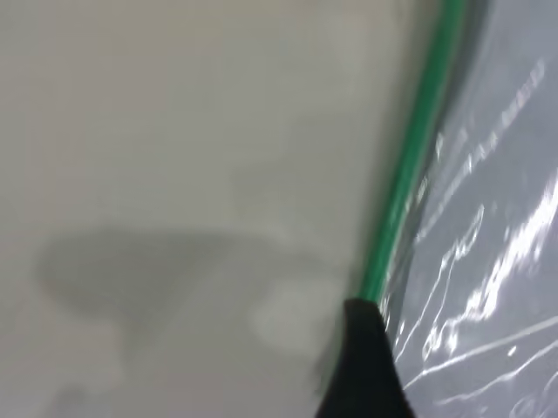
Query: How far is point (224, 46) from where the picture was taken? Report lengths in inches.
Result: 9
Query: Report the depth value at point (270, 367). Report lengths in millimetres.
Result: 223
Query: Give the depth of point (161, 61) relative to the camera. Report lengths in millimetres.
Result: 219
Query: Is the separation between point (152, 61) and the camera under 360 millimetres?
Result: Yes
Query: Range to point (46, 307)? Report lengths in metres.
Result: 0.21
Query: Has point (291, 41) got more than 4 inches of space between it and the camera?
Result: Yes
